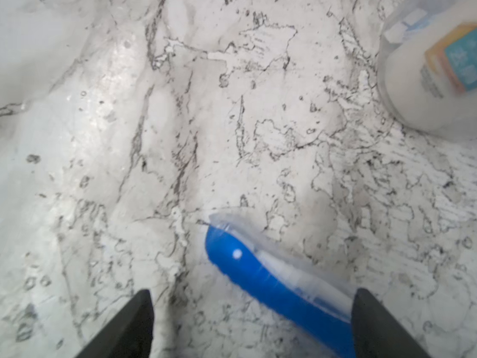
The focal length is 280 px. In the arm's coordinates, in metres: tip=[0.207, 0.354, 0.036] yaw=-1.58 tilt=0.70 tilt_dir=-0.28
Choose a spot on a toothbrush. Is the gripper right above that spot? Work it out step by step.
Toothbrush: at (241, 265)
Spot straight below the gripper: (251, 299)
Gap right in the picture ≈ -0.004 m
Gap up in the picture ≈ 0.011 m
Picture right, in the arm's axes = (cos(yaw), sin(yaw)) = (cos(-1.58), sin(-1.58)) = (-0.009, -1.000)
Picture up, in the arm's axes = (-sin(yaw), cos(yaw)) = (1.000, -0.009)
Move = gap right × picture right + gap up × picture up = -0.004 × (-0.009, -1.000) + 0.011 × (1.000, -0.009) = (0.011, 0.004) m
Target = tip + move = (0.207, 0.354) + (0.011, 0.004) = (0.218, 0.358) m
Length of the move = √(0.011² + 0.004²) = 0.012 m
Lined up (within 0.02 m)? 0.012 < 0.02, so yes
